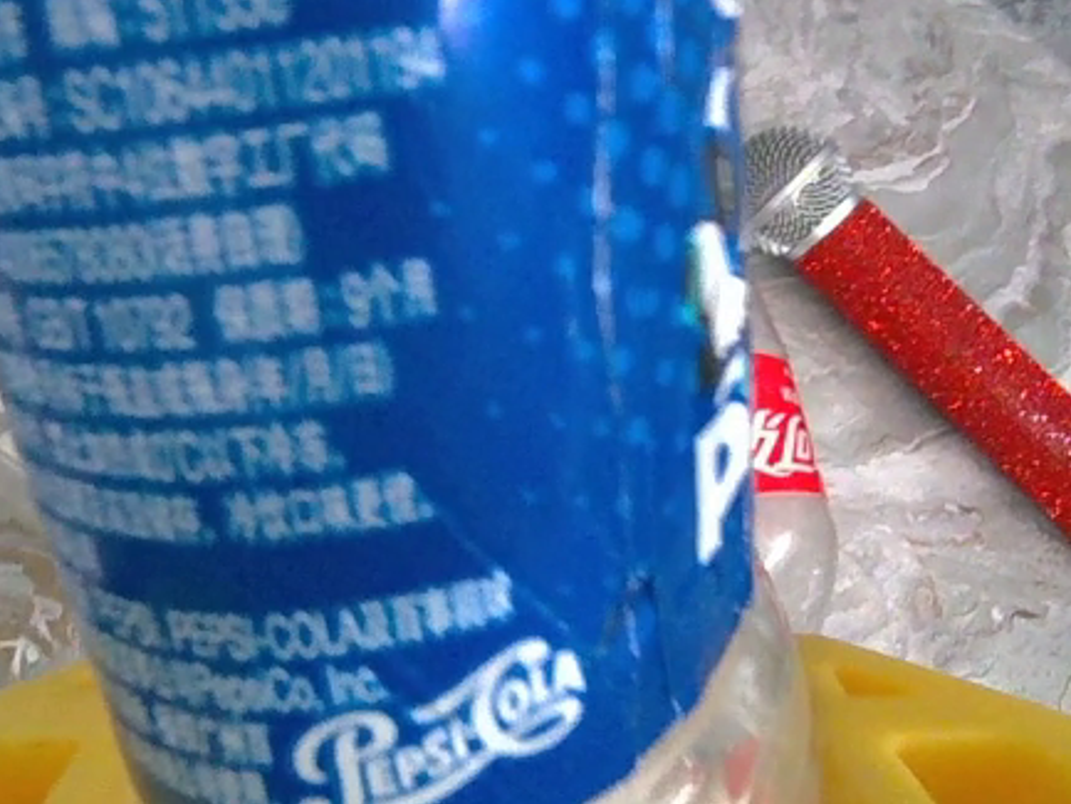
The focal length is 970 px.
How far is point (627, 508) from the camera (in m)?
0.058
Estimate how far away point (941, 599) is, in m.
0.351
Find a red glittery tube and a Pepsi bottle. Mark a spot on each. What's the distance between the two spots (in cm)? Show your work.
Red glittery tube: at (988, 372), depth ~ 36.2 cm
Pepsi bottle: at (295, 226), depth ~ 4.9 cm
Gap in the image plane ~ 20.1 cm
Depth gap = 36.2 - 4.9 = 31.3 cm
Distance = sqrt(gap in the image plane**2 + depth gap**2) = sqrt(20.1**2 + 31.3**2) = 37.2 cm
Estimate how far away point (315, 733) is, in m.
0.054
